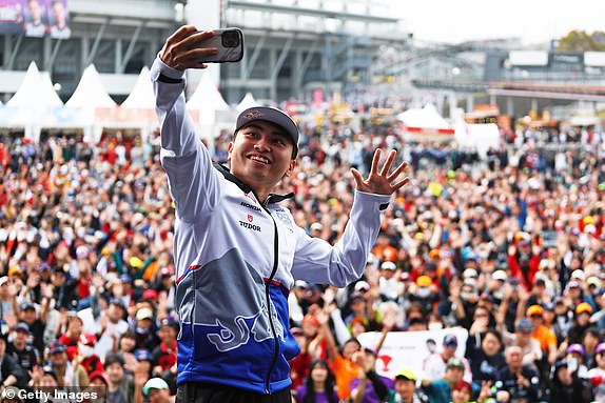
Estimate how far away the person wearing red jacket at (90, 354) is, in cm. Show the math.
Opposite edges: (82, 334), (92, 373)
Real span ≈ 32.3 cm
Apparent span = sqrt((92 - 82)^2 + (373 - 334)^2) = 40 px
Focal length ≈ 850 px
Distance from the camera = focal length * real span / apparent span = 850 * 32.3 / 40 = 686.4 cm
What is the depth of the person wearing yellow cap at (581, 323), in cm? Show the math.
Opposite edges: (585, 302), (570, 344)
Real span ≈ 41.1 cm
Apparent span = sqrt((585 - 570)^2 + (344 - 302)^2) = 45 px
Distance from the camera = focal length * real span / apparent span = 850 * 41.1 / 45 = 776.3 cm
